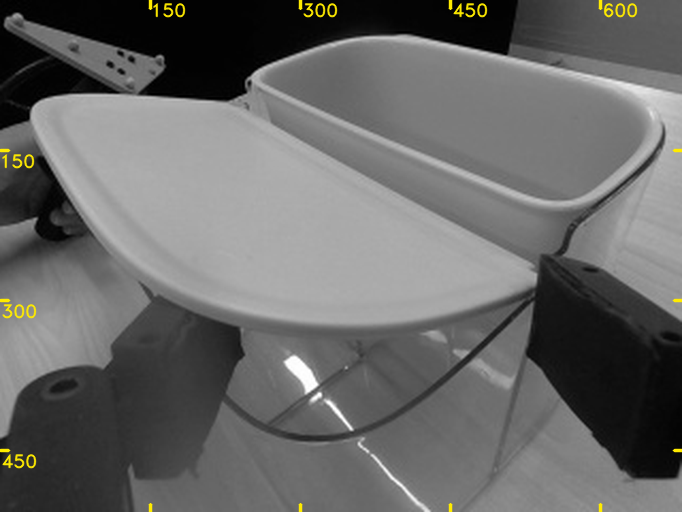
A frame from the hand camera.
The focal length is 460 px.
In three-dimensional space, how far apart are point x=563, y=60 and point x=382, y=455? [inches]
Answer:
~74.2 in.
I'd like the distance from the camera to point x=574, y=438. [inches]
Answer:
~8.0 in.
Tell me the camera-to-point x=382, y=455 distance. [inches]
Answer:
~8.3 in.
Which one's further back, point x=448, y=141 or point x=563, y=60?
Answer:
Point x=563, y=60.
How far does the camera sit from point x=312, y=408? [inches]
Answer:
~9.2 in.
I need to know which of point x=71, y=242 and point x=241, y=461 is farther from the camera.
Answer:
Point x=71, y=242.
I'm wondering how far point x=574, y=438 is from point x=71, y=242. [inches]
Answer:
~14.8 in.
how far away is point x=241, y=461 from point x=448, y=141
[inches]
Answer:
~7.1 in.
